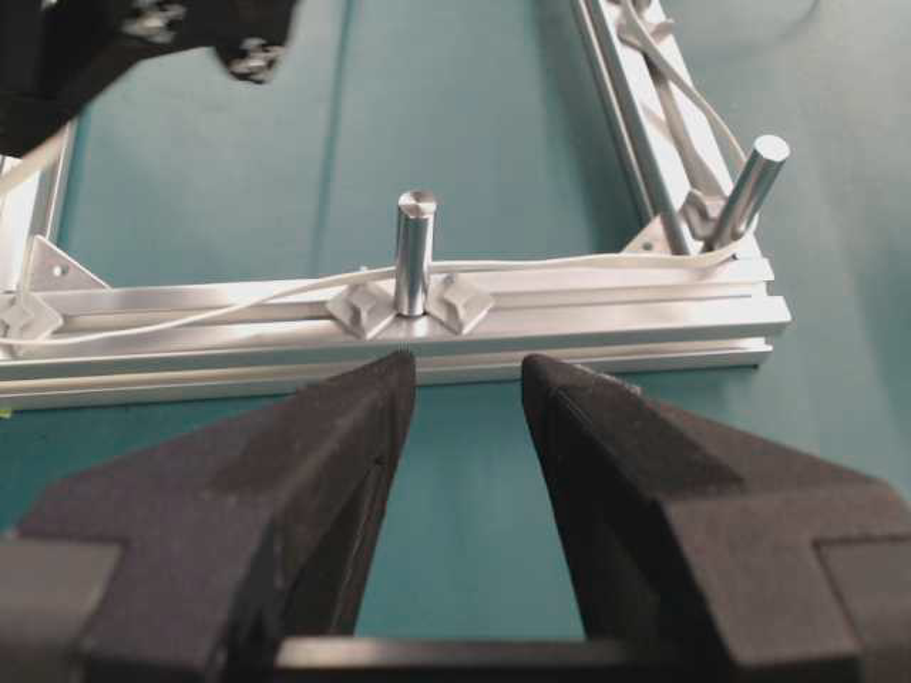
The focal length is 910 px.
3 cm: is the pin wider than that? Answer yes or no.
No
Estimate depth: the pin.
About 29 cm
